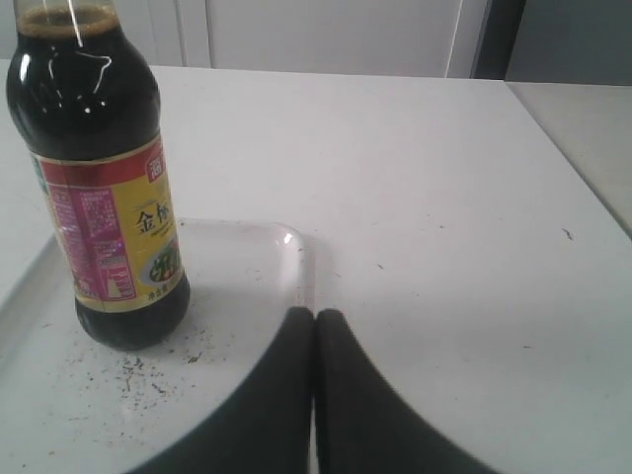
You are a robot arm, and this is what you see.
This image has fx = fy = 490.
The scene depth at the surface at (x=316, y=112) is 58.7 cm.
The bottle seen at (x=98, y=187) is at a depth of 23.0 cm.
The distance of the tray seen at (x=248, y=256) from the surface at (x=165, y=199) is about 12.1 cm.
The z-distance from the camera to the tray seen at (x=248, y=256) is 37.3 cm.
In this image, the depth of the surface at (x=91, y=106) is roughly 21.0 cm.
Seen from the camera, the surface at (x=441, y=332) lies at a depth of 32.1 cm.
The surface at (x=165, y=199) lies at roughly 26.2 cm from the camera.
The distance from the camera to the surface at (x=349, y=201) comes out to 43.8 cm.
